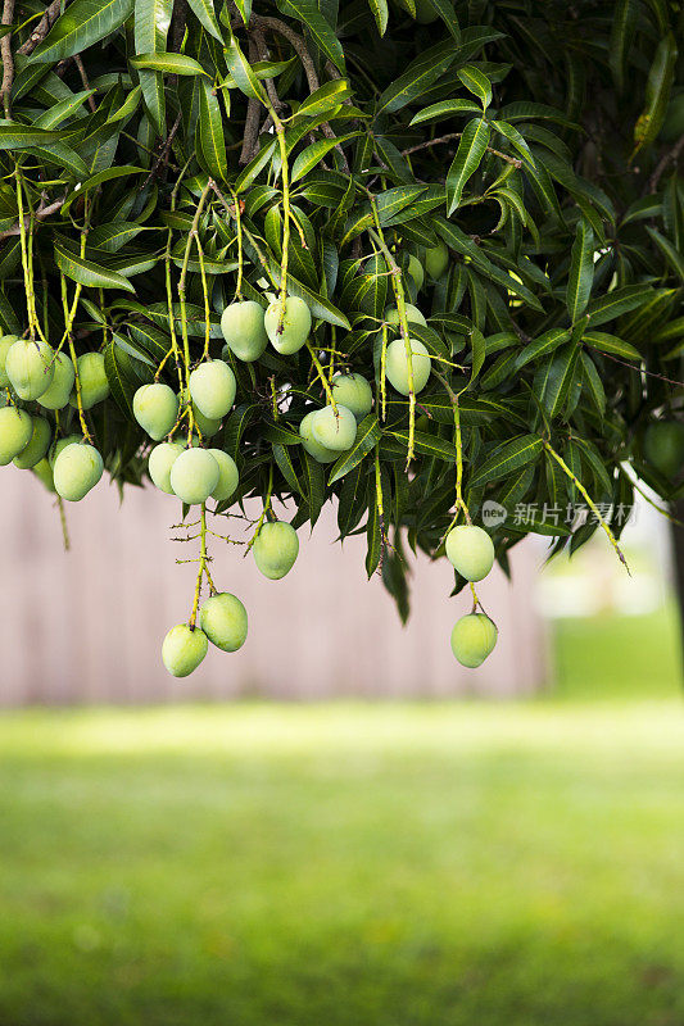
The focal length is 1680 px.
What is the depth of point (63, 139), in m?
2.591
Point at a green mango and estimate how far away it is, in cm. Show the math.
Position in the image: (244, 330)
Opposite edges: (239, 303), (250, 362)
Apparent size = sqrt((250 - 239)^2 + (362 - 303)^2) = 60 px
Actual size: about 9.1 cm
Distance from the camera = focal length * actual size / apparent size = 1680 * 9.1 / 60 = 254.8 cm
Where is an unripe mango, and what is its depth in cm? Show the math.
Position in the image: (225, 621)
Opposite edges: (217, 595), (232, 650)
Apparent size = sqrt((232 - 217)^2 + (650 - 595)^2) = 57 px
Actual size: about 9.0 cm
Distance from the camera = focal length * actual size / apparent size = 1680 * 9.0 / 57 = 265.3 cm
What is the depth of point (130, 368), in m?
2.759
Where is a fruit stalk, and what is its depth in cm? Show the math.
Position in the image: (402, 322)
Opposite edges: (368, 191), (407, 468)
Apparent size = sqrt((407 - 368)^2 + (468 - 191)^2) = 280 px
Actual size: about 42.2 cm
Distance from the camera = focal length * actual size / apparent size = 1680 * 42.2 / 280 = 253.2 cm
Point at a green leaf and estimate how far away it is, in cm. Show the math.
Position in the image: (657, 92)
Opposite edges: (642, 148), (671, 33)
Apparent size = sqrt((671 - 642)^2 + (148 - 33)^2) = 119 px
Actual size: about 22.4 cm
Distance from the camera = focal length * actual size / apparent size = 1680 * 22.4 / 119 = 316.2 cm
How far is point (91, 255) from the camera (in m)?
2.693
